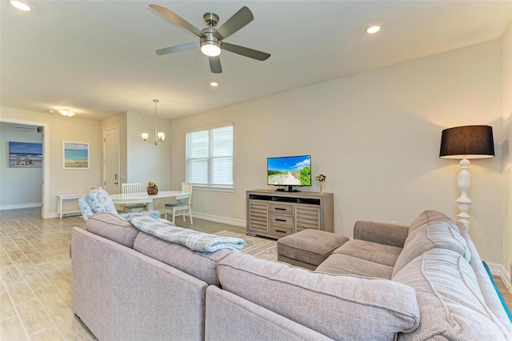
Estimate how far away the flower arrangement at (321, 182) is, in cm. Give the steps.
Opposite edges: (322, 174), (319, 192)
True size: about 30.8 cm
Apparent size = sqrt((322 - 319)^2 + (192 - 174)^2) = 18 px
Focal length: about 230 px
Depth = focal length * true size / apparent size = 230 * 30.8 / 18 = 393.6 cm
